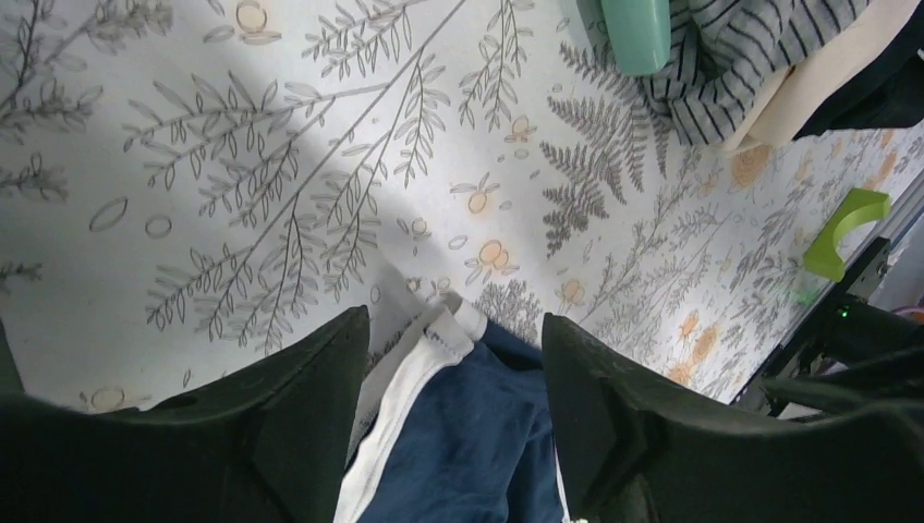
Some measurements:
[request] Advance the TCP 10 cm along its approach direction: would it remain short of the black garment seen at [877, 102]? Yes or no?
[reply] Yes
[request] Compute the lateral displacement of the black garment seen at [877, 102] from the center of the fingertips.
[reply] Probably 23.4 cm to the right.
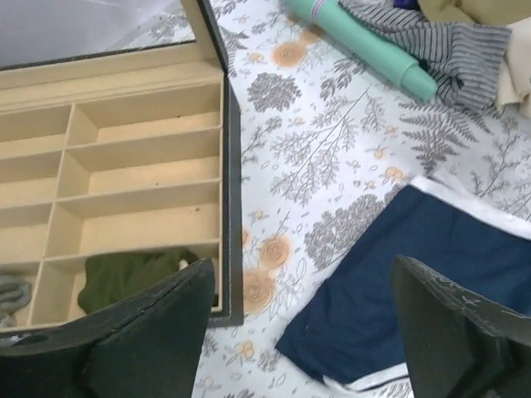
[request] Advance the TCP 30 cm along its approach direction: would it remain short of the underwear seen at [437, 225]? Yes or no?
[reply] No
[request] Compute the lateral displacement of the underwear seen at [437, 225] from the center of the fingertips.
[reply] Probably 12.1 cm to the right.
